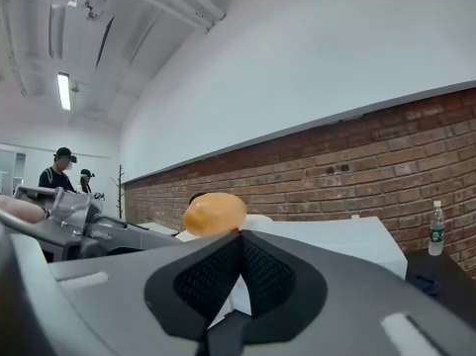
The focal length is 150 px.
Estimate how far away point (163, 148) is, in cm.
151.8
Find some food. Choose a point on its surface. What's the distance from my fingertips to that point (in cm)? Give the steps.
Where the fingertips would meet: at (232, 228), depth ≈ 10.7 cm
Food: at (214, 213), depth ≈ 18.8 cm
Ahead = object depth − fingertip depth = 18.8 − 10.7 = 8.1 cm
Right of the fingertips ≈ -3.0 cm
Down from the fingertips ≈ 2.0 cm
Distance = √(ahead² + right² + down²) = √(8.1² + (-3.0)² + 2.0²) = 8.9 cm
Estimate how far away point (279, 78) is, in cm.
74.9
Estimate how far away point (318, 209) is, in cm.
69.3
